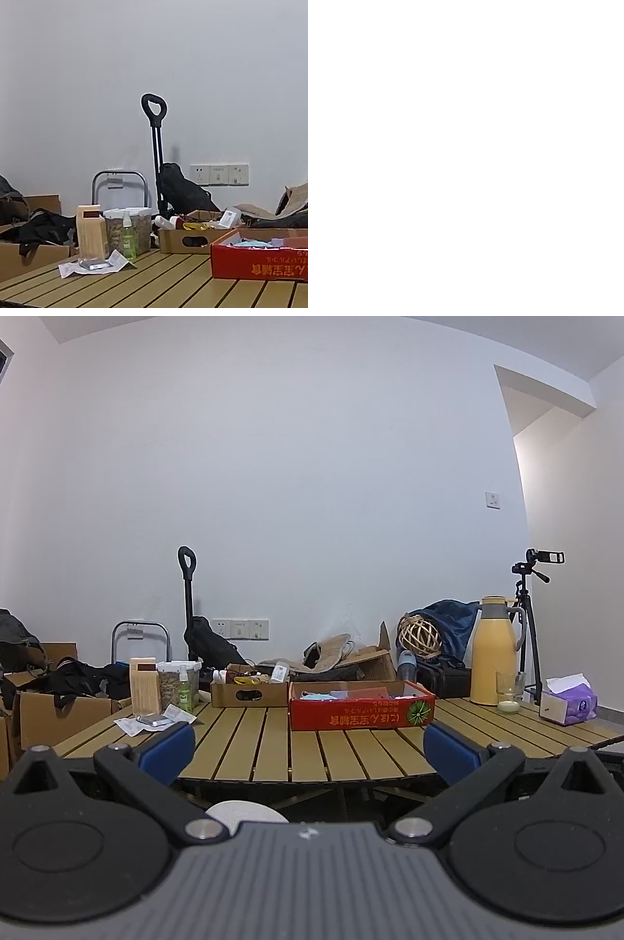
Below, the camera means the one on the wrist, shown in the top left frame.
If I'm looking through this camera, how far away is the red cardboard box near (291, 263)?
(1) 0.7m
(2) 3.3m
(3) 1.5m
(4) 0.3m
1
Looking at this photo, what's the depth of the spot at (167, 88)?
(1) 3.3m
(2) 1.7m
2
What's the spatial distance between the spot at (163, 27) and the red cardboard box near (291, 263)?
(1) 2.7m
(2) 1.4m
2
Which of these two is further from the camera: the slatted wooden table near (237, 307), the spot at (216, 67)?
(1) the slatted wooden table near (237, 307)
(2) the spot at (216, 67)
2
